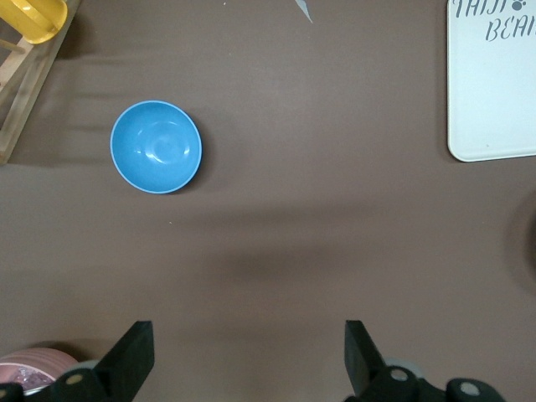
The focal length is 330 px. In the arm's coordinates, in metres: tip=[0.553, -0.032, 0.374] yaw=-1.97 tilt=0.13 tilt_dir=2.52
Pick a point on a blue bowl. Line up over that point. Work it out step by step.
Blue bowl: at (155, 141)
Spot straight below the gripper: (270, 194)
Error right in the picture ≈ -0.180 m
Error up in the picture ≈ 0.089 m
Picture right, in the arm's axes = (cos(yaw), sin(yaw)) = (cos(-1.97), sin(-1.97)) = (-0.389, -0.921)
Picture up, in the arm's axes = (-sin(yaw), cos(yaw)) = (0.921, -0.389)
Move = error right × picture right + error up × picture up = -0.180 × (-0.389, -0.921) + 0.089 × (0.921, -0.389) = (0.152, 0.131) m
Target = tip + move = (0.553, -0.032) + (0.152, 0.131) = (0.705, 0.099) m
Distance to move = √(0.152² + 0.131²) = 0.201 m
Lined up before moving (within 0.02 m)? 0.201 ≥ 0.02, so no
